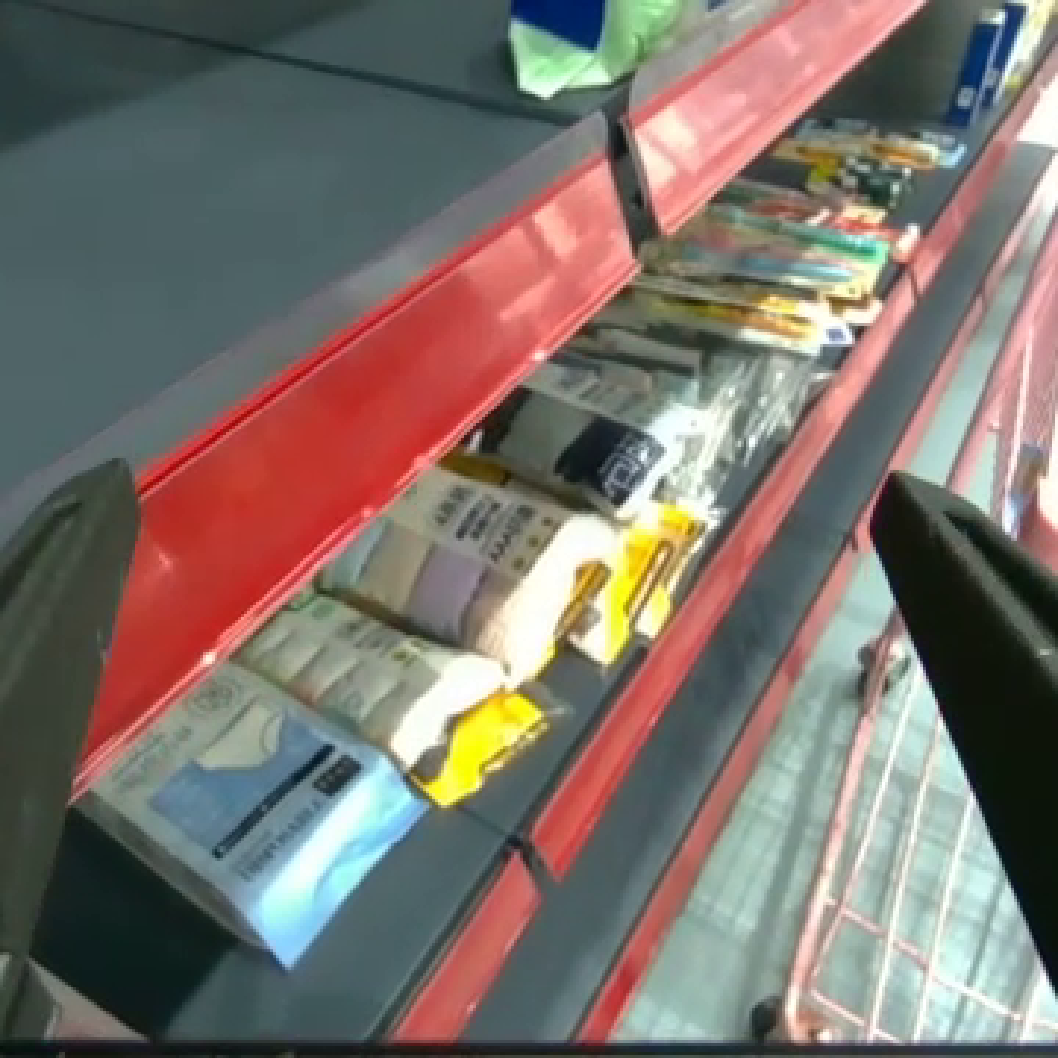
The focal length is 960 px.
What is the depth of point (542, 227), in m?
0.269
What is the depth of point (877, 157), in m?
1.244
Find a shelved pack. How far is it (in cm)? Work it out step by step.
Position in the image: (254, 803)
Endpoints: (181, 893), (322, 720)
Apparent size = sqrt((322 - 181)^2 + (893 - 720)^2) = 223 px
Physical size: about 12.4 cm
Depth = focal length * physical size / apparent size = 960 * 12.4 / 223 = 53.4 cm
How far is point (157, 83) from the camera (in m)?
0.334
